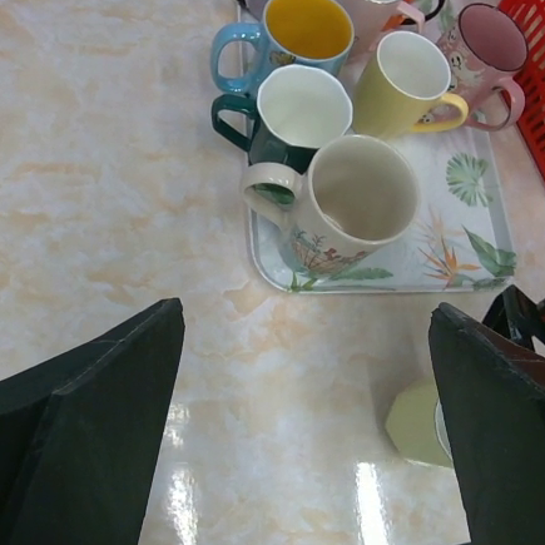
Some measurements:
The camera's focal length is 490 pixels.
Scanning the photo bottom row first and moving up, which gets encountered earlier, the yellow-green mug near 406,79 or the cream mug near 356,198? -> The cream mug.
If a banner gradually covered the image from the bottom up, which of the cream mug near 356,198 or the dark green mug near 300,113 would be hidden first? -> The cream mug.
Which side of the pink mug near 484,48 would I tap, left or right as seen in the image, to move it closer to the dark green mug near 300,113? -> Right.
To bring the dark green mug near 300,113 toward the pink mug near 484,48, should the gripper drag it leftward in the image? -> No.
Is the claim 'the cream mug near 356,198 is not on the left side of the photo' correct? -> Yes.
